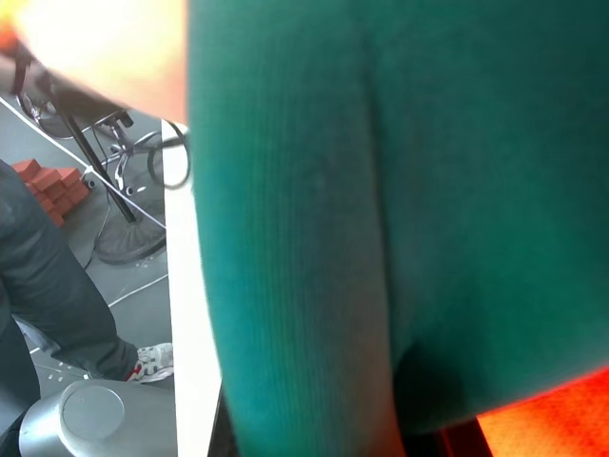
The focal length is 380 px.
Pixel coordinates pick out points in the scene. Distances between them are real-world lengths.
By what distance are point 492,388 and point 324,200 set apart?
0.042 metres

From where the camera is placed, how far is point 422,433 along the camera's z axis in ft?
0.200

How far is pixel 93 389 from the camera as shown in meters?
0.368

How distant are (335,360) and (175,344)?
222 mm

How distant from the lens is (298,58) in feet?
0.161

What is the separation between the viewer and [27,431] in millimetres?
355

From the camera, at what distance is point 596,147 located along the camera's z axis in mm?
54

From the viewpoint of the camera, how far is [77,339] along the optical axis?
84.5cm

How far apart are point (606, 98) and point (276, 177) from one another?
4.9cm

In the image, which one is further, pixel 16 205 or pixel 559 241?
pixel 16 205

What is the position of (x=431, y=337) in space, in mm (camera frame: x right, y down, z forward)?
(22, 18, 61)

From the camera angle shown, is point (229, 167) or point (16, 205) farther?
point (16, 205)

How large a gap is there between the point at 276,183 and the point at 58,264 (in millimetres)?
863

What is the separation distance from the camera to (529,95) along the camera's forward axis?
54 mm

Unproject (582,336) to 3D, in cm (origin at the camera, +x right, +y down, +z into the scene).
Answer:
(4.4, 1.7, 5.8)

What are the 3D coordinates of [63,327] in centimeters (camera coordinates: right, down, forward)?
(-51.4, 21.7, 80.9)

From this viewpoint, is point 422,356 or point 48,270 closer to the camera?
point 422,356

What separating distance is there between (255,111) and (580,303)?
5.7 cm

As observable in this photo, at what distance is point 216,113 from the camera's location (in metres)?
0.051

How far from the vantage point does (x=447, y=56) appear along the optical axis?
5.3 centimetres
